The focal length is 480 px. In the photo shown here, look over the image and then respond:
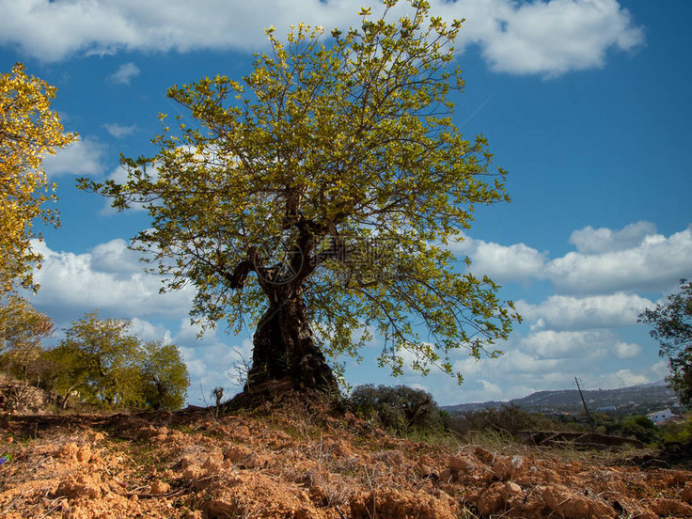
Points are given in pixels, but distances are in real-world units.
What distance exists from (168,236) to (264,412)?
4.35 meters

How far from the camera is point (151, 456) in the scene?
5.60 meters

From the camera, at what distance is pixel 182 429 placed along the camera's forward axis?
7823 millimetres

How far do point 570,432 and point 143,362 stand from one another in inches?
808

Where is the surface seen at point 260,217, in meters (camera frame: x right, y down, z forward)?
(-1.90, -0.93, 10.49)

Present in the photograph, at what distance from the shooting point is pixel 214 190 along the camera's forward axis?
392 inches

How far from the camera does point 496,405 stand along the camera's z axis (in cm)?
1851

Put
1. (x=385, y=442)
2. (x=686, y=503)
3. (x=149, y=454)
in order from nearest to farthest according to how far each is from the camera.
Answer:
(x=686, y=503) → (x=149, y=454) → (x=385, y=442)

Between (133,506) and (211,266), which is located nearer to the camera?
(133,506)

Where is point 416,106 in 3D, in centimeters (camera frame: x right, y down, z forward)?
(158, -346, 1082)

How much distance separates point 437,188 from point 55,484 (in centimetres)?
837

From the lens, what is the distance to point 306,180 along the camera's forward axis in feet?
31.0

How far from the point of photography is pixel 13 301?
19.8 m

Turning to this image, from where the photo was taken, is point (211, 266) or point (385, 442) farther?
point (211, 266)

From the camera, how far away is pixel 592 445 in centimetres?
1014

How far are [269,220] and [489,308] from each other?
5.06 m

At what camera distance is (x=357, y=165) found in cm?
1018

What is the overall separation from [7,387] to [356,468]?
19.0 metres

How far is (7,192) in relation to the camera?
35.5 feet

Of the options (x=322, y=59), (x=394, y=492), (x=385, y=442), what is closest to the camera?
(x=394, y=492)

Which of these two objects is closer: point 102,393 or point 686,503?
point 686,503

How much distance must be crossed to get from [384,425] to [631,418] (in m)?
25.1

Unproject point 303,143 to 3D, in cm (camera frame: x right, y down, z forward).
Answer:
(-84, -226, 920)
